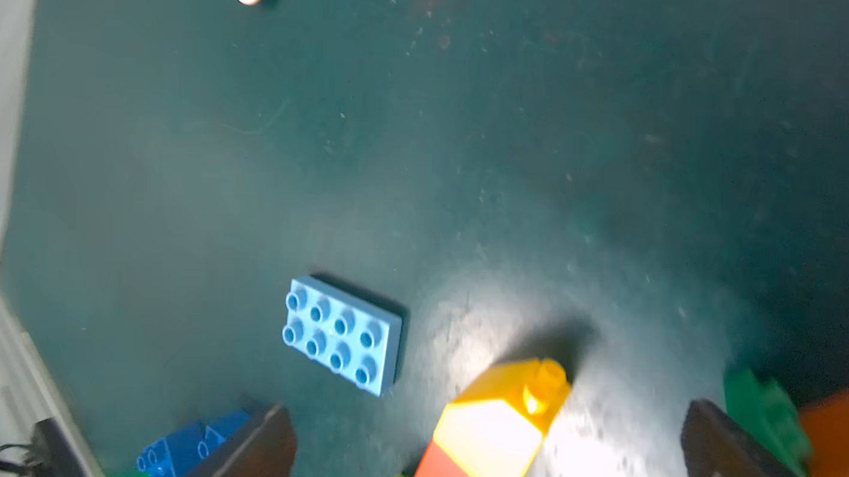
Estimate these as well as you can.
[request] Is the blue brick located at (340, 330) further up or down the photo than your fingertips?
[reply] Up
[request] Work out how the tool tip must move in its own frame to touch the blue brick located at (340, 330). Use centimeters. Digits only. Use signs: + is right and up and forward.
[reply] -7, -5, 8
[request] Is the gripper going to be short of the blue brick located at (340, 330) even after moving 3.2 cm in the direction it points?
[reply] Yep
